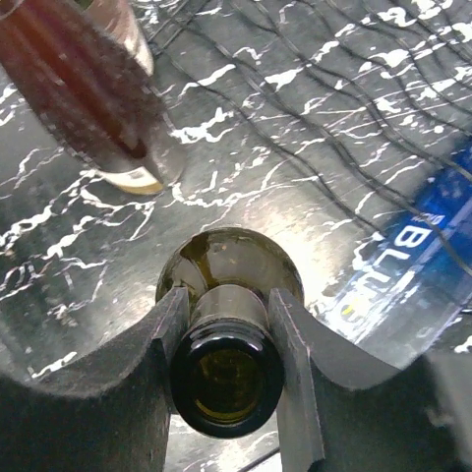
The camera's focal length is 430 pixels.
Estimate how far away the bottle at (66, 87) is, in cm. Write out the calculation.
Physical size ≈ 5.5 cm
Edges: (34, 112), (121, 46)
Size in pixels = √((121 − 34)² + (112 − 46)²) = 109 px
Depth = focal length × physical size / size in pixels = 430 × 5.5 / 109 = 21.7 cm
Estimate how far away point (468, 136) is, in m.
0.397
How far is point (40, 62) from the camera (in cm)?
17.5
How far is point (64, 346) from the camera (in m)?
0.397
